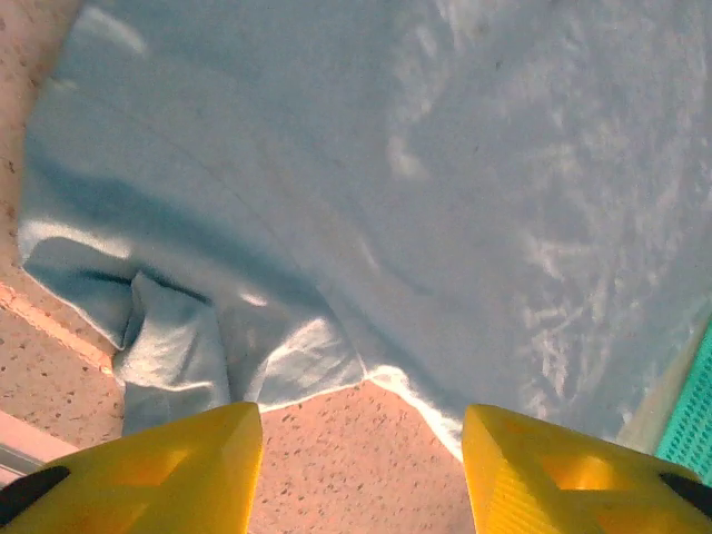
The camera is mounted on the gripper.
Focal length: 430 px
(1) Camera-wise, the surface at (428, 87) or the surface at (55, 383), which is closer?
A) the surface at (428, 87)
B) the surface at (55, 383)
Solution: B
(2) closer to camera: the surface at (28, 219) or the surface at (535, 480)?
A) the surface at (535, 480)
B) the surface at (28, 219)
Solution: A
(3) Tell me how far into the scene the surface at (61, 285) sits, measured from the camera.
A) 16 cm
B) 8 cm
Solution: A
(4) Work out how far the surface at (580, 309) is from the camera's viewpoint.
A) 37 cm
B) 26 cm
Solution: A
